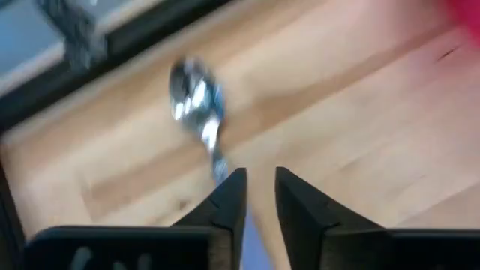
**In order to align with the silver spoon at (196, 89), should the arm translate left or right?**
Left

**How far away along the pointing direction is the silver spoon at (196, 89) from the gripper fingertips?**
Around 0.08m

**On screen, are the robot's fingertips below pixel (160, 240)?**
No

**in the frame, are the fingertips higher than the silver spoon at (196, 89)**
No

